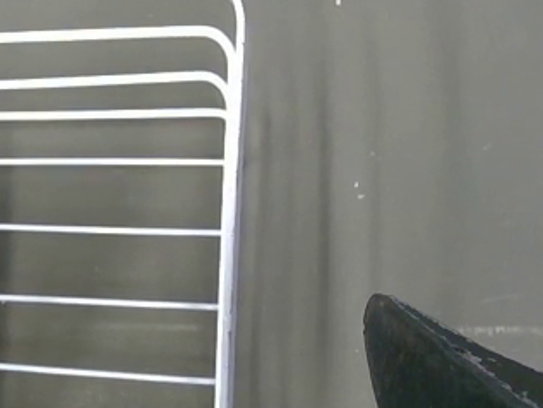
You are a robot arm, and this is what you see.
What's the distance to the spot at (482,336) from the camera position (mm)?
276
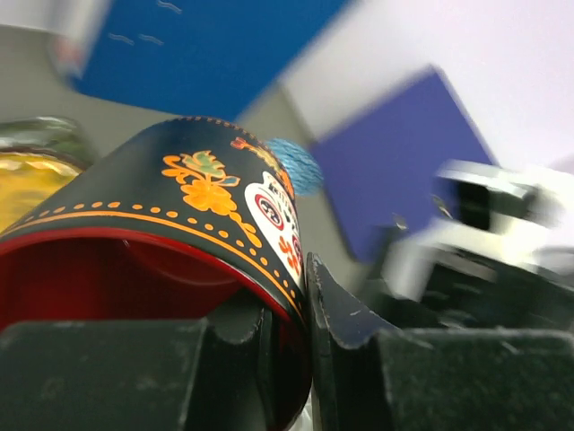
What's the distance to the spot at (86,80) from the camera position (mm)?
473
